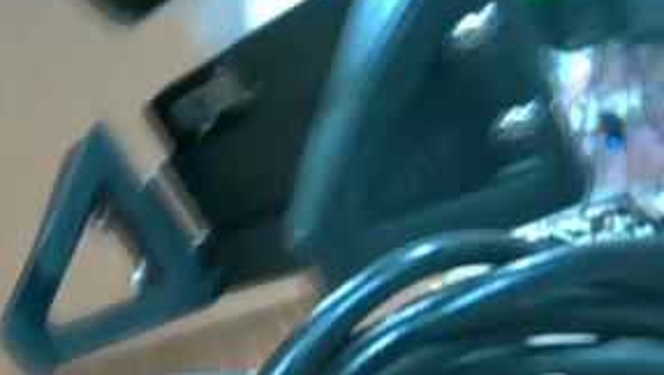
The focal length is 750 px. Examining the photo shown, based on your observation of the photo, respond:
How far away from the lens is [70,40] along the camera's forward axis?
77.5 cm

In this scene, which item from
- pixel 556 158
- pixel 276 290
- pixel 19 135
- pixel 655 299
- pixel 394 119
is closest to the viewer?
pixel 655 299

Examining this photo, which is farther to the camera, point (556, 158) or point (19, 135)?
point (19, 135)

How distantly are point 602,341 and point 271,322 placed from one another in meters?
0.804

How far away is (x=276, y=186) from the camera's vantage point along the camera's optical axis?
22.2 cm

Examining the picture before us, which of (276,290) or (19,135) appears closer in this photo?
(19,135)

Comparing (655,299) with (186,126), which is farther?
(186,126)

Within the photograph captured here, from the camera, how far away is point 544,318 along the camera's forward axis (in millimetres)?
95

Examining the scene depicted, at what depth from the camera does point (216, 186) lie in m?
0.235

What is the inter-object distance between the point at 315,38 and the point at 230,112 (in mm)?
39

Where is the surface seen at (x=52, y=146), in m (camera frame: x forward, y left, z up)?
(0.806, 0.310, 0.046)

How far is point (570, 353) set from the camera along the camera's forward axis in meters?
0.095

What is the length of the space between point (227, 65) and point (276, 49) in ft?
0.061

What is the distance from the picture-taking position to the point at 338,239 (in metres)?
0.133

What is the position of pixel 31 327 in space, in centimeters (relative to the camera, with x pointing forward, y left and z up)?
(18.4, 7.8, -3.6)

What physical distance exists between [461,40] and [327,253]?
60 mm

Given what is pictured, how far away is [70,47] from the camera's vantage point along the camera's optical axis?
0.778 meters

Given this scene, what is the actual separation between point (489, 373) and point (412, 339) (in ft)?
0.037

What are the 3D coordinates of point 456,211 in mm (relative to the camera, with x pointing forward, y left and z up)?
(161, -25, -5)

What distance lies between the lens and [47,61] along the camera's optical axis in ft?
2.548

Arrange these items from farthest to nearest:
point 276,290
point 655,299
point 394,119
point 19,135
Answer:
point 276,290, point 19,135, point 394,119, point 655,299

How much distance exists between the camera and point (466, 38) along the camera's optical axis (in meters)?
0.164

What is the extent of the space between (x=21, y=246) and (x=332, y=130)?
31.00 inches
